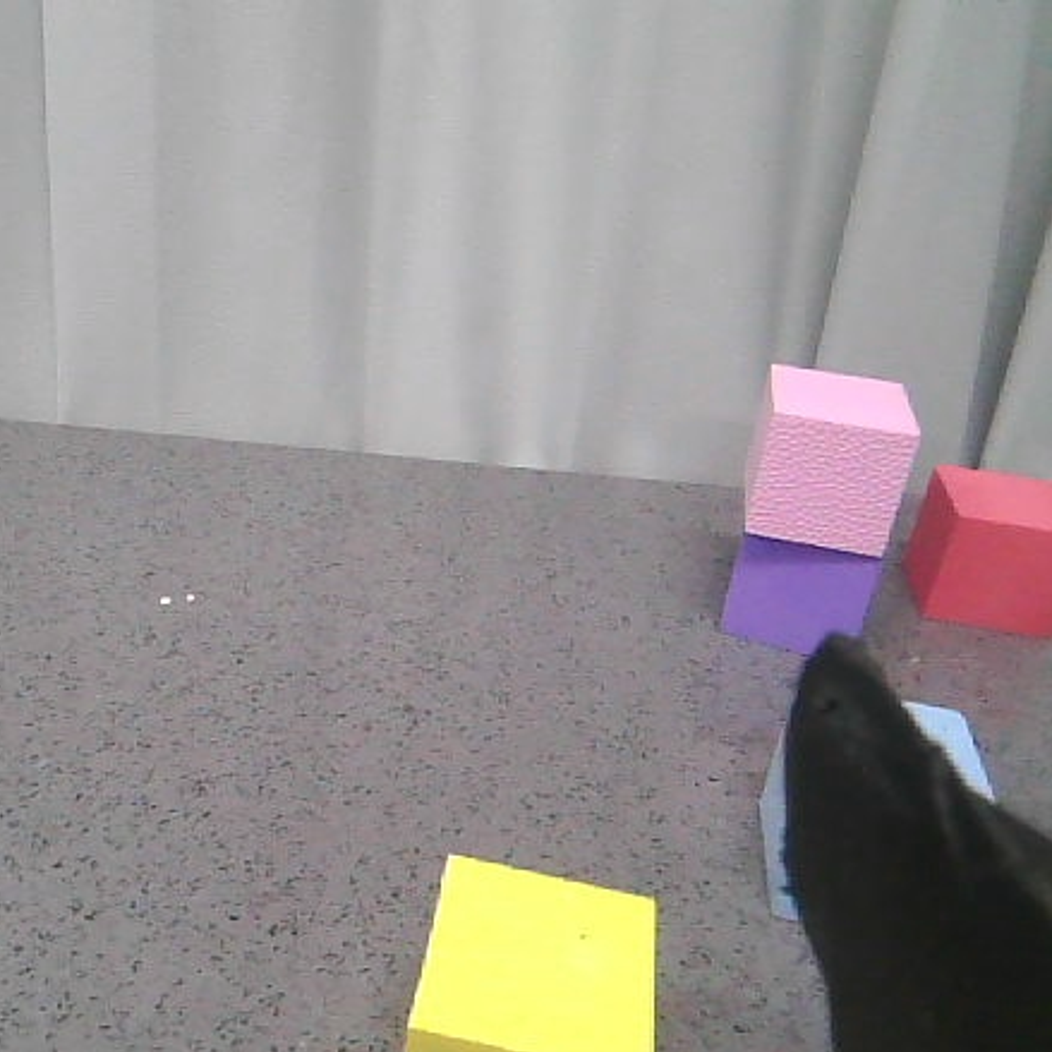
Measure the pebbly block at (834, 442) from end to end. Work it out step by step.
Real span ≈ 8.1 cm
Opposite edges: (816, 546), (846, 376)
Span in pixels = √((846 − 816)² + (546 − 376)²) = 173 px
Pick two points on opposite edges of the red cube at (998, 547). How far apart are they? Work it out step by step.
Real span ≈ 8.0 cm
Opposite edges: (983, 627), (1012, 474)
Span in pixels = √((1012 − 983)² + (627 − 474)²) = 156 px
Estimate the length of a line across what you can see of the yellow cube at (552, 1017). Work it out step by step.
Real span ≈ 5.9 cm
Opposite edges: (416, 1001), (654, 1030)
Span in pixels = √((654 − 416)² + (1030 − 1001)²) = 240 px
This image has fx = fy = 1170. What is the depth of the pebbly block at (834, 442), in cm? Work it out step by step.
Distance from the camera = focal length × real span ÷ span in pixels = 1170 × 8.1 ÷ 173 = 54.8 cm
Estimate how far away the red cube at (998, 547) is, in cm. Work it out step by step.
Distance from the camera = focal length × real span ÷ span in pixels = 1170 × 8.0 ÷ 156 = 60.0 cm
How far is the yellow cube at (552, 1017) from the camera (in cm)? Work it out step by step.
Distance from the camera = focal length × real span ÷ span in pixels = 1170 × 5.9 ÷ 240 = 28.8 cm
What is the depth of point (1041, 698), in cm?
54.4
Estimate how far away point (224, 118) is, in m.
0.628
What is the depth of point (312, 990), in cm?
36.8
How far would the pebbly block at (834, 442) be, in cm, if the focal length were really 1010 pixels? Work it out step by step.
Distance from the camera = focal length × real span ÷ span in pixels = 1010 × 8.1 ÷ 173 = 47.3 cm
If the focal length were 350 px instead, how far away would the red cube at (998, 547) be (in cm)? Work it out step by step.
Distance from the camera = focal length × real span ÷ span in pixels = 350 × 8.0 ÷ 156 = 17.9 cm
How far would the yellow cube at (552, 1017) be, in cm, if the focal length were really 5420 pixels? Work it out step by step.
Distance from the camera = focal length × real span ÷ span in pixels = 5420 × 5.9 ÷ 240 = 133.2 cm
